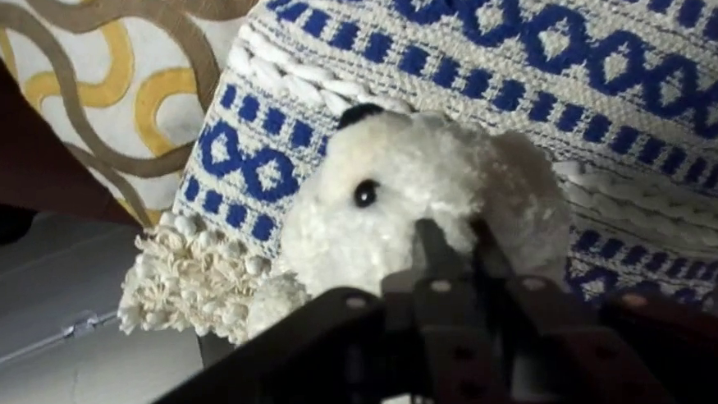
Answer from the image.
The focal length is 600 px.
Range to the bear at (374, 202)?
About 18.4 cm.
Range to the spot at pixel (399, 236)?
About 17.6 cm.
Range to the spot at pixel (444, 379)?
About 9.2 cm.
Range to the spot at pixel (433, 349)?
About 9.9 cm.
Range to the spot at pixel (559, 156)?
About 38.3 cm.
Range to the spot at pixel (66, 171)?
About 57.9 cm.
